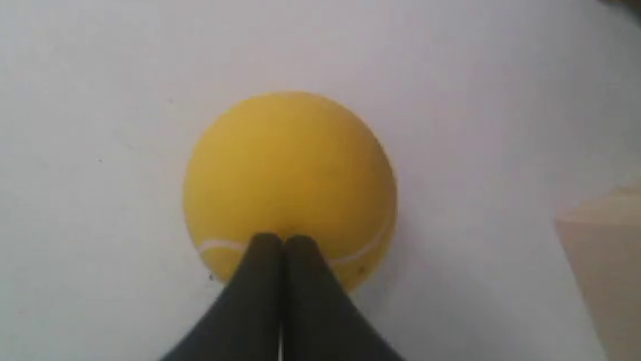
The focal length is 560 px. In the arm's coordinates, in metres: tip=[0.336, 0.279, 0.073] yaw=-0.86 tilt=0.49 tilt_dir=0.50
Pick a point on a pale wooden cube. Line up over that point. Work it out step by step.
Pale wooden cube: pixel (607, 267)
Going straight down, the gripper lands at: (257, 252)
Error right in the picture ≈ 0.109 m
Error up in the picture ≈ -0.003 m
Picture right, in the arm's axes = (cos(yaw), sin(yaw)) = (cos(-0.86), sin(-0.86)) = (0.652, -0.758)
Picture up, in the arm's axes = (-sin(yaw), cos(yaw)) = (0.758, 0.652)
Move = error right × picture right + error up × picture up = 0.109 × (0.652, -0.758) + (-0.003) × (0.758, 0.652) = (0.069, -0.085) m
New position = tip + move = (0.336, 0.279) + (0.069, -0.085) = (0.405, 0.194) m
Length of the move = √(0.069² + (-0.085)²) = 0.109 m
Lined up already (within 0.02 m)? 0.109 ≥ 0.02, so no
